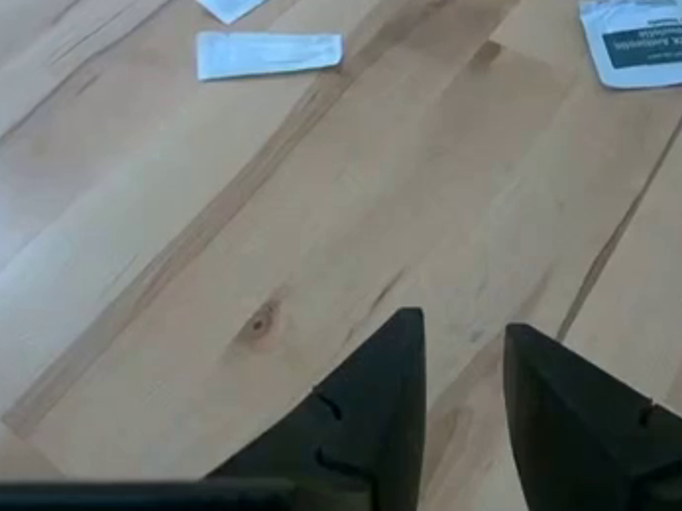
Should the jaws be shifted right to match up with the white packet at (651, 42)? yes
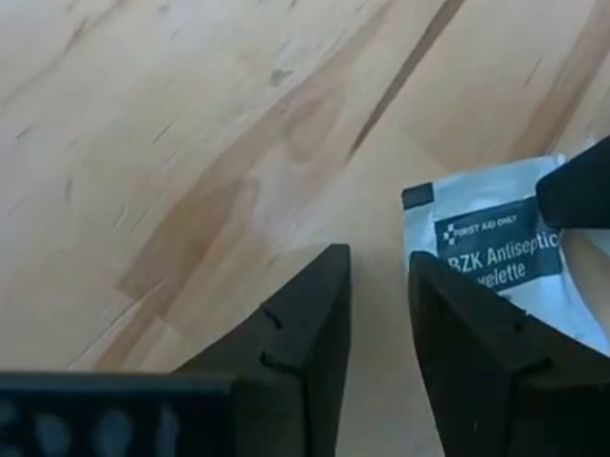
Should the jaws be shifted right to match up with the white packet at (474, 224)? yes
